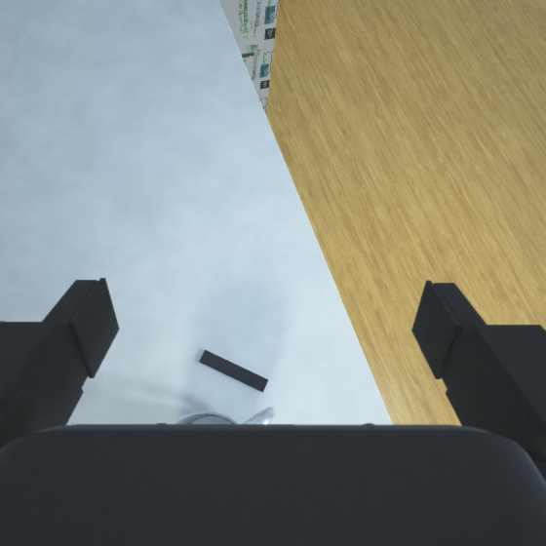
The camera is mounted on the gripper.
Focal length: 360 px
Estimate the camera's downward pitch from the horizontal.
70 degrees
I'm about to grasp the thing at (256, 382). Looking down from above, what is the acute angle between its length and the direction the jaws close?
24 degrees
